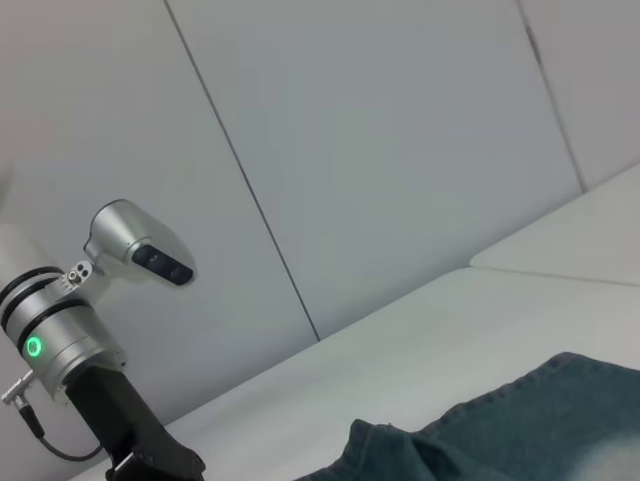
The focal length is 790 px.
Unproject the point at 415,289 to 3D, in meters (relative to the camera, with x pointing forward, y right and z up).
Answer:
(0.955, 0.114, -0.058)

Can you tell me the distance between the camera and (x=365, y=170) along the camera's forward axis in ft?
3.028

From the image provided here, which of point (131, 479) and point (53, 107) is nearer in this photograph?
point (131, 479)

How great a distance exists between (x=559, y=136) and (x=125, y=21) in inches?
20.92

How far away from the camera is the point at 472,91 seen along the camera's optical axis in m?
0.955

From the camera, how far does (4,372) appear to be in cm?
80.9

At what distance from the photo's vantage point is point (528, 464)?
50.2 centimetres

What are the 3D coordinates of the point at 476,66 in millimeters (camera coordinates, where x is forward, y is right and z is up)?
(953, 182, 204)

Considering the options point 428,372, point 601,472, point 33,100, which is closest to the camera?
point 601,472

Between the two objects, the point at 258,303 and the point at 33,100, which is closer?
the point at 33,100

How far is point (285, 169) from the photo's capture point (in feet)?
2.931

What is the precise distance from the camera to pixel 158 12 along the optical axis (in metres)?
0.833

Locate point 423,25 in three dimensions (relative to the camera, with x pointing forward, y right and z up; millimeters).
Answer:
(927, 118, 245)

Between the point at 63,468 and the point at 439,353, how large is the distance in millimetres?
418

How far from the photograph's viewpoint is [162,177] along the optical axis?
85.1 centimetres

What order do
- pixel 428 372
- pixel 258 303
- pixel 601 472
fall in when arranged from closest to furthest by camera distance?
pixel 601 472 < pixel 428 372 < pixel 258 303

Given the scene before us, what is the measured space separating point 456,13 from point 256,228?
0.340 m

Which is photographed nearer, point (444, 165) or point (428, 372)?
point (428, 372)

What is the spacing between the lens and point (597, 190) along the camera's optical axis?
101.3 centimetres

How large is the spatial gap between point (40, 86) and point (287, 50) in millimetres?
264

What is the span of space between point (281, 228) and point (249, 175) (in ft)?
0.229

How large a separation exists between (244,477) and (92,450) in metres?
0.269

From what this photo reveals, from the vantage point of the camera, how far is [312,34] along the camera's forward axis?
0.888 meters
